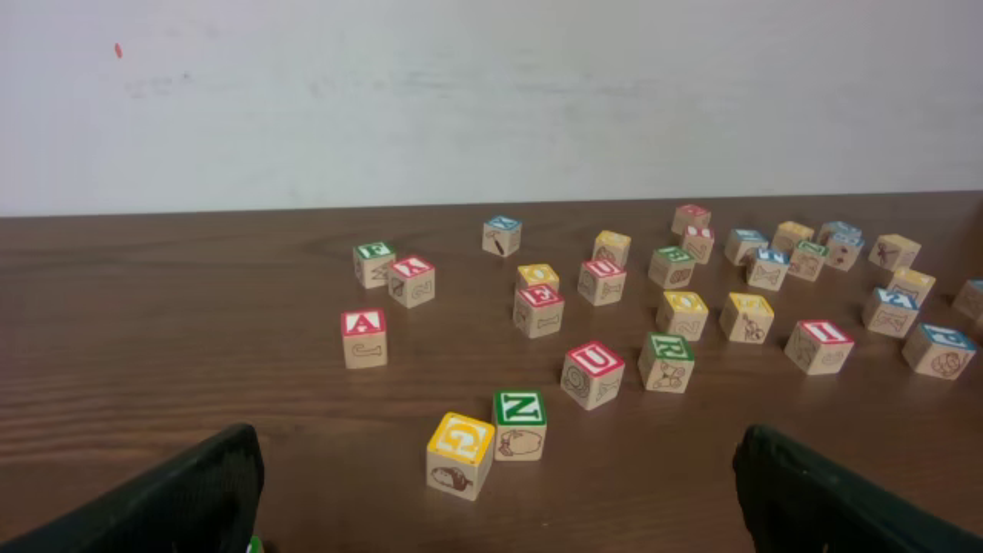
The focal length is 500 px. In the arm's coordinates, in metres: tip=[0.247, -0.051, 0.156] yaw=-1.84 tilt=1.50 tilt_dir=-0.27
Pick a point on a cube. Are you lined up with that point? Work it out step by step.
Cube: pixel (364, 324)
Where the gripper would land if lowered straight down: below the picture
Gap right in the picture ≈ -0.082 m
Gap up in the picture ≈ 0.224 m
Picture right, in the arm's axes = (cos(yaw), sin(yaw)) = (cos(-1.84), sin(-1.84)) = (-0.266, -0.964)
Picture up, in the arm's axes = (-sin(yaw), cos(yaw)) = (0.964, -0.266)
Move = gap right × picture right + gap up × picture up = -0.082 × (-0.266, -0.964) + 0.224 × (0.964, -0.266) = (0.238, 0.019) m
Goal = tip + move = (0.247, -0.051) + (0.238, 0.019) = (0.485, -0.032) m
Distance to move = √(0.238² + 0.019²) = 0.239 m
Lined up (within 0.02 m)? 0.239 ≥ 0.02, so no
